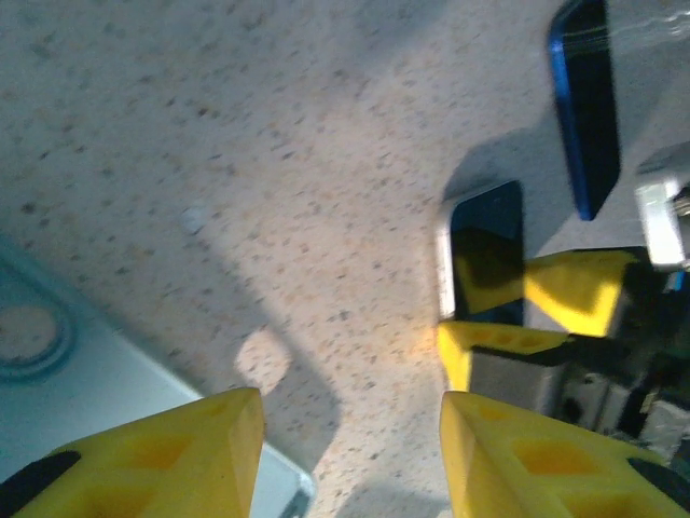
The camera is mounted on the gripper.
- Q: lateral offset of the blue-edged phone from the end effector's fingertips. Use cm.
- Should be 13.9 centimeters right.
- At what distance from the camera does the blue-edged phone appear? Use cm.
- The camera is 25.7 centimeters from the blue-edged phone.
